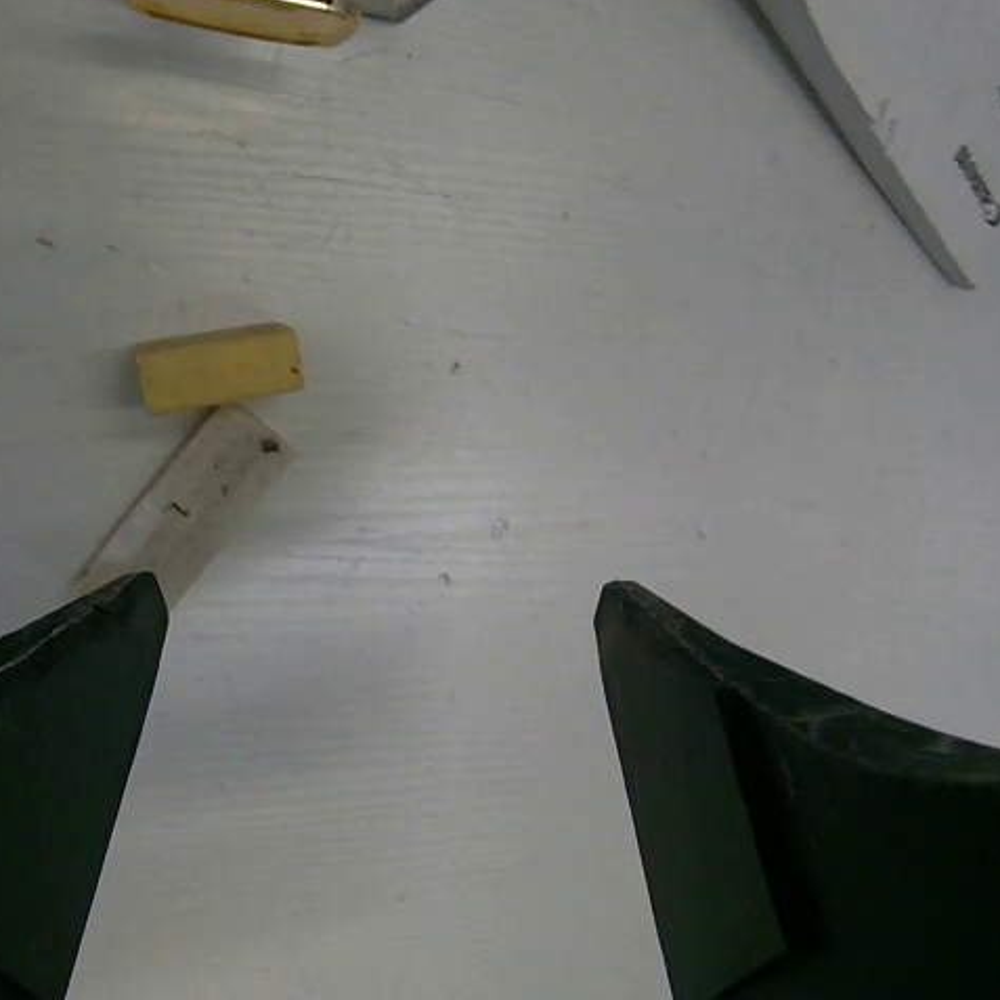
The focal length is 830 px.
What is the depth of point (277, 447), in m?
0.182
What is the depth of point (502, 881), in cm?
24.9
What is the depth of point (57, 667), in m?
0.109
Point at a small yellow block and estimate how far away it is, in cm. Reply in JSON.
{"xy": [219, 367], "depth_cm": 16.5}
